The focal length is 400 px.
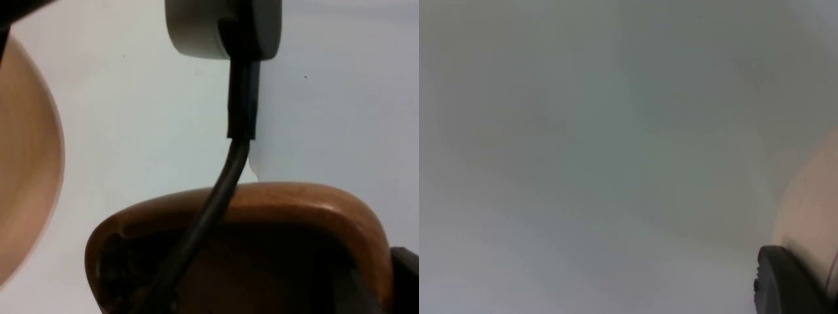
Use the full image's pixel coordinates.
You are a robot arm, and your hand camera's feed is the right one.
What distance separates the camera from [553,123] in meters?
0.20

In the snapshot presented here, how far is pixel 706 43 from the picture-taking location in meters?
0.21

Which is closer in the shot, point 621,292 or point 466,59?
point 466,59

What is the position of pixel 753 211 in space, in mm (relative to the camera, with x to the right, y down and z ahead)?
(68, 26, 223)

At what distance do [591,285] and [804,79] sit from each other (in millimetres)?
159

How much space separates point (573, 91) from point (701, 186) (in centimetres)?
8.4

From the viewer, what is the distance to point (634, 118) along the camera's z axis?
204 mm

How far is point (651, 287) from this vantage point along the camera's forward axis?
0.22 meters

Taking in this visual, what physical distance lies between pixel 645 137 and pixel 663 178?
0.97 inches

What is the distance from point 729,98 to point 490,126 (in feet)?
0.40

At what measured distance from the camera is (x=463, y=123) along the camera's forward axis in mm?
198

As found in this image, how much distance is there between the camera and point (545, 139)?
20.3 cm

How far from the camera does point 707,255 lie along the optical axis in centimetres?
22.3

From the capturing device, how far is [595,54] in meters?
0.20

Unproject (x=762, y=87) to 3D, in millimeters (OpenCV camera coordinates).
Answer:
(69, -41, 215)
